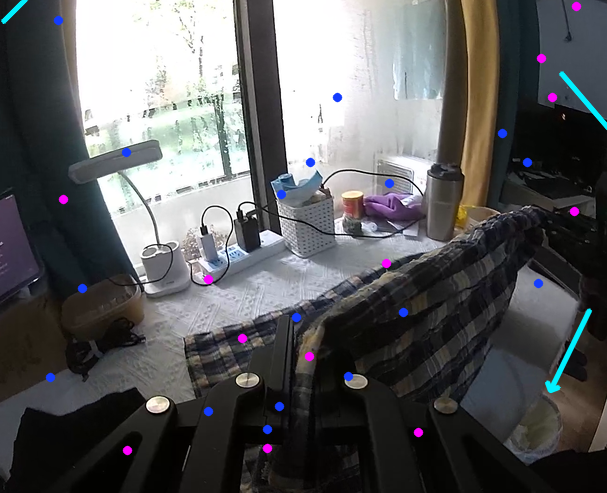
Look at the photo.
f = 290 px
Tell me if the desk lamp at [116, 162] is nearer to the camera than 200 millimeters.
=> No
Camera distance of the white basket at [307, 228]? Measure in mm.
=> 575 millimeters
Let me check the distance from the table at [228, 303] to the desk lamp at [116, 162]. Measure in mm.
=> 306 millimeters
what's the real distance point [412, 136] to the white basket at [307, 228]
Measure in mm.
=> 535 millimeters
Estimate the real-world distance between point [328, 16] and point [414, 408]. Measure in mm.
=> 753 millimeters
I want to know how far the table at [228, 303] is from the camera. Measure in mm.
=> 498 millimeters
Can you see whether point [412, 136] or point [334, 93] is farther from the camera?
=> Point [412, 136]
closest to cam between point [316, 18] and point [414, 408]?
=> Point [414, 408]
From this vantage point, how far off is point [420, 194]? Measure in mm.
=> 718 millimeters
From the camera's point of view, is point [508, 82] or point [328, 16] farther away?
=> Point [508, 82]
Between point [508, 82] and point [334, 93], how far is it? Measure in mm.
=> 705 millimeters
